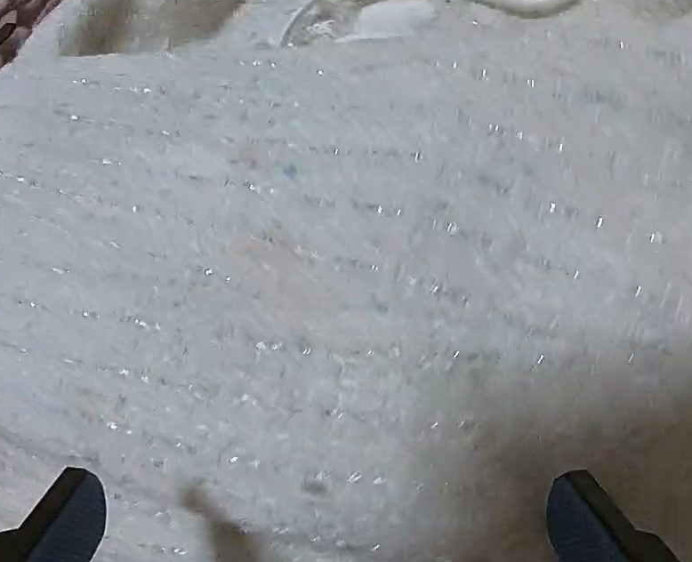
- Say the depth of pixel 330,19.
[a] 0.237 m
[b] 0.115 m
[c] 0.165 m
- [a]
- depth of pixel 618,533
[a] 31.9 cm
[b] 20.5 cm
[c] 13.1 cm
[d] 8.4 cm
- [d]
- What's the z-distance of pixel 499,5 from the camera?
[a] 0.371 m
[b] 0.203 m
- [b]
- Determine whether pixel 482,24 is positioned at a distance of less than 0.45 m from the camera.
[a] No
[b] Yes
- [b]
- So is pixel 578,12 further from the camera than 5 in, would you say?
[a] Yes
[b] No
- [a]
